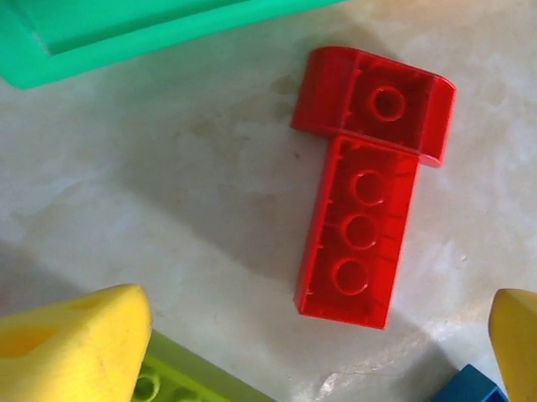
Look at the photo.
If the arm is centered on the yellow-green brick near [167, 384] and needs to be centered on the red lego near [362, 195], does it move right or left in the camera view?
right
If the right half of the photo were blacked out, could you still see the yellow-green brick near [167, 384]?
yes
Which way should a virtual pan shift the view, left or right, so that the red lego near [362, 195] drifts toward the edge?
left
